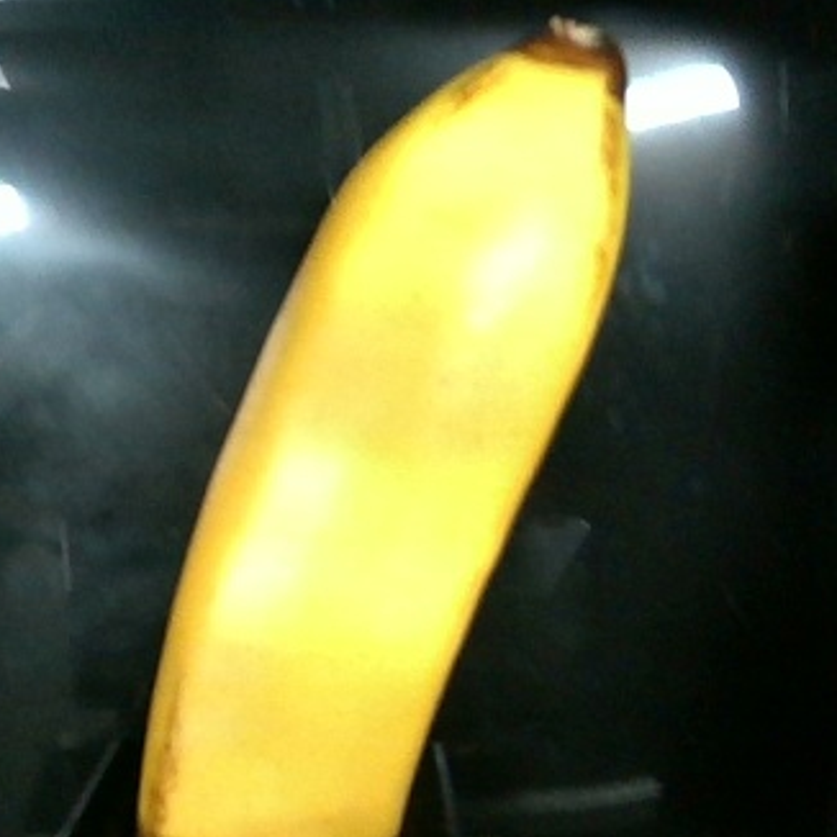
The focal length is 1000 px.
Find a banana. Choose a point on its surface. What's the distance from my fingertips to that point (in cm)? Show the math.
Where the fingertips would meet: pixel (274, 831), depth: about 16.4 cm
Banana: pixel (383, 525), depth: about 11.2 cm
Forward = object depth - fingertip depth = 11.2 - 16.4 = -5.2 cm
Right of the fingertips: about 1.6 cm
Down from the fingertips: about -5.4 cm
Straight-line distance = sqrt(forward^2 + right^2 + down^2) = sqrt((-5.2)^2 + 1.6^2 + (-5.4)^2) = 7.7 cm
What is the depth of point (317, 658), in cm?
11.6
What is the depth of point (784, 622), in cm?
14.9
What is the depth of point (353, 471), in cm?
11.1
